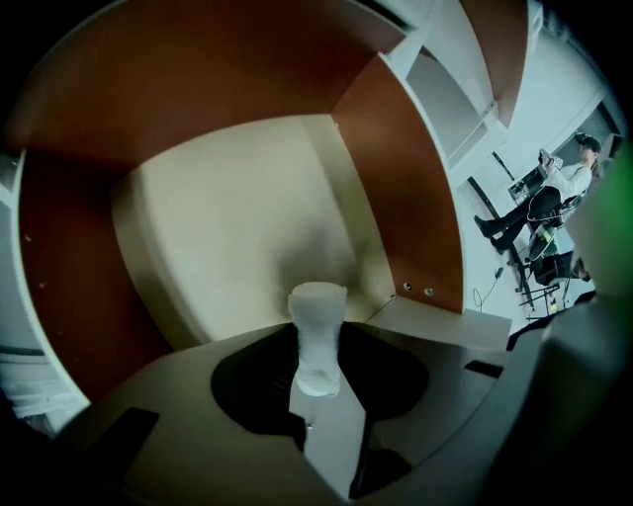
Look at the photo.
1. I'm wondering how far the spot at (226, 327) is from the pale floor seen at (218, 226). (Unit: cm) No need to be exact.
10 cm
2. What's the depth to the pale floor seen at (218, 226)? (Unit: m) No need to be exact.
0.13 m
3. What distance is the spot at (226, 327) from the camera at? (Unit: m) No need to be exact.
0.13 m
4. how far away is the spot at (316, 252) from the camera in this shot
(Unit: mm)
159 mm
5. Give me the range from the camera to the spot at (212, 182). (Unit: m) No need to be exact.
0.12 m
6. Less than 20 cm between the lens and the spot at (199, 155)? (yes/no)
Yes
